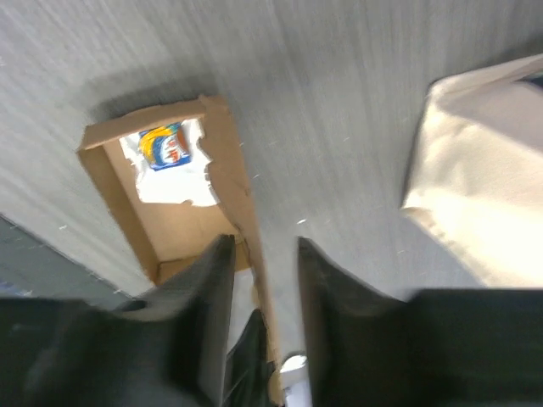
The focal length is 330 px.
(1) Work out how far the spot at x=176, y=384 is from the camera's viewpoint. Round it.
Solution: ~0.07m
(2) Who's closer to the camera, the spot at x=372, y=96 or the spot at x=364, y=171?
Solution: the spot at x=372, y=96
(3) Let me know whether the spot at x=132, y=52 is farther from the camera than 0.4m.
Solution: no
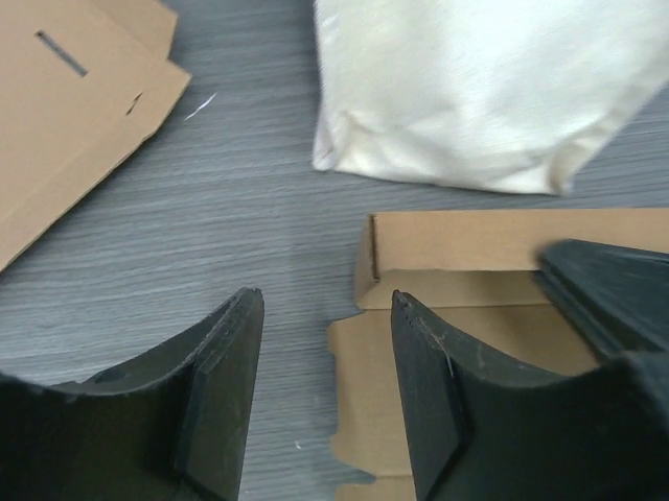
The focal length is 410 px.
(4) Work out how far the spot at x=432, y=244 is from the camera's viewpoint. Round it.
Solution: ~0.15m
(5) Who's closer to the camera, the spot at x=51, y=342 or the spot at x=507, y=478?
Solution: the spot at x=507, y=478
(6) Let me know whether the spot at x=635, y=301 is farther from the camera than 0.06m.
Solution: yes
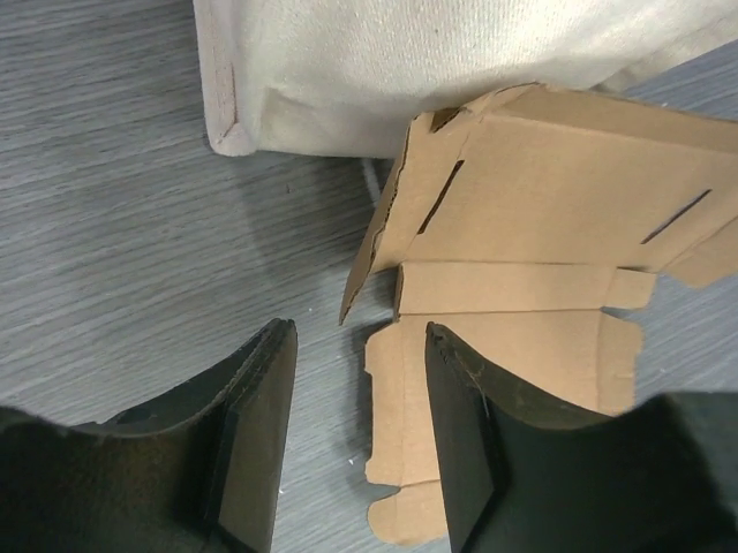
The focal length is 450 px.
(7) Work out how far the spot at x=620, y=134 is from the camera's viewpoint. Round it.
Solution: ~0.16m
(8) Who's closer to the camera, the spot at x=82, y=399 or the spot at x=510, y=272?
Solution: the spot at x=82, y=399
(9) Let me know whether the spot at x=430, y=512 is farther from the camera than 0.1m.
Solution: yes
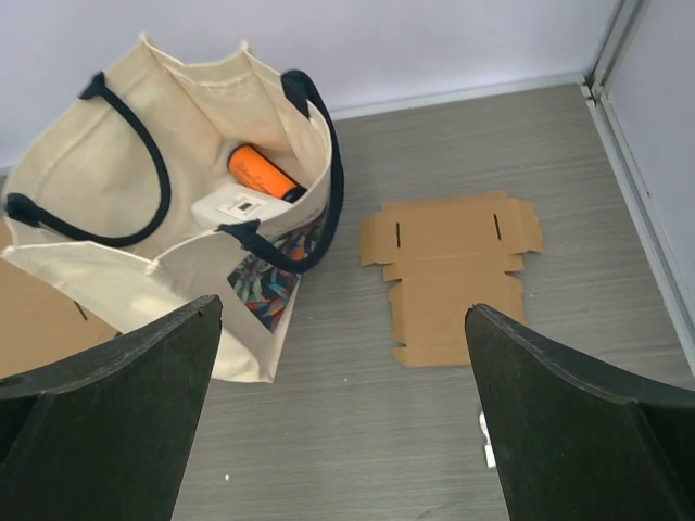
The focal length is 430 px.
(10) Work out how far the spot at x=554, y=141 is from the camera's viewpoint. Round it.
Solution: ~0.60m
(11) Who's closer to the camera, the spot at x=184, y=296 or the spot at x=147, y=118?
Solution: the spot at x=184, y=296
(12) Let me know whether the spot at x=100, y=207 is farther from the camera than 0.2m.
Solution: yes
